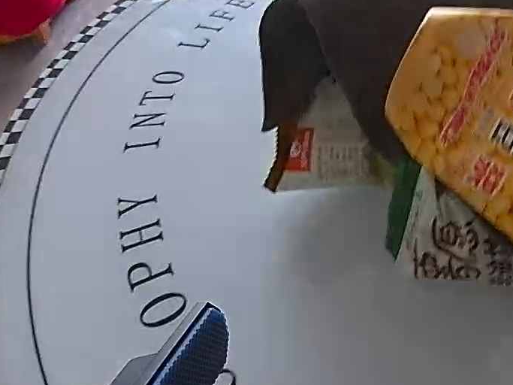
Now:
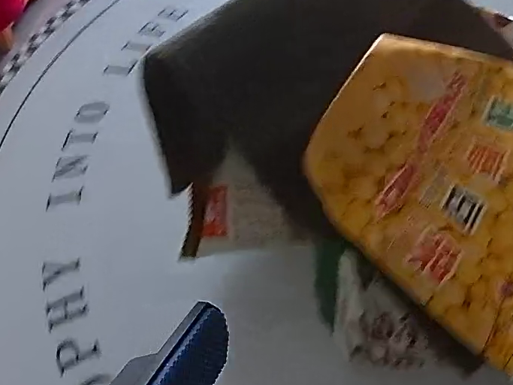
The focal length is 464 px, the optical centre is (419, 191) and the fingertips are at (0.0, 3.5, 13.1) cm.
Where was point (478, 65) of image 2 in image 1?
out of view
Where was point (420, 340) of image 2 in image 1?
[481, 244]
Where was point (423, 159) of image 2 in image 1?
[473, 102]
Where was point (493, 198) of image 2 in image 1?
out of view
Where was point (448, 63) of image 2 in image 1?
[488, 23]
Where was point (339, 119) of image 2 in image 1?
[406, 78]
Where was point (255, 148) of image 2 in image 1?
[351, 84]
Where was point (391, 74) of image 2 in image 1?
[441, 39]
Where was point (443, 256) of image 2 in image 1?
[492, 174]
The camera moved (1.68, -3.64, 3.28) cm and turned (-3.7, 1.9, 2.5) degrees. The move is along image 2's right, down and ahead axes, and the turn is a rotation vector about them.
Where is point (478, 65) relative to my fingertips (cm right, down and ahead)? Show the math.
Same point in image 1: out of view, so can't triangulate
Depth by eye ≈ 14.8 cm
Right of the camera ≈ 2.0 cm
Down from the camera ≈ -4.2 cm
From the fingertips = (right, down, depth) − fingertips = (2.0, -4.2, 14.8) − (0.0, 3.5, 13.1) = (2.0, -7.7, 1.7) cm
Is that point where the fingertips would close? no
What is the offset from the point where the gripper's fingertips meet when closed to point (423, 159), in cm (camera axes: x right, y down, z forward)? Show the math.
Same point in image 1: (473, 102)
Lens distortion: small
With the camera's turn undone = (473, 102) rotated by (3.7, -1.9, -2.5) degrees = (454, 69)
Shift in y = 69 − 159 = -90 px
Pixels from centre = 69 − 191 = -122 px
Depth = (focal length × move down − pixels from centre × move ahead) ÷ shift = (464 × (-3.64) − (-122) × 3.28) ÷ (-90) = (-1688.96 − (-400.16)) ÷ (-90) = -1288.8 ÷ (-90) = 14.3 cm
Right of the camera = (x − centre x) × depth ÷ focal length = (423 − 419) × 14.3 ÷ 464 = 0.1 cm
Down from the camera = (y − centre y) × depth ÷ focal length = (159 − 191) × 14.3 ÷ 464 = -1.0 cm
From the fingertips = (right, down, depth) − fingertips = (0.1, -1.0, 14.3) − (0.0, 3.5, 13.1) = (0.1, -4.5, 1.2) cm
Is that point where the fingertips would close? no
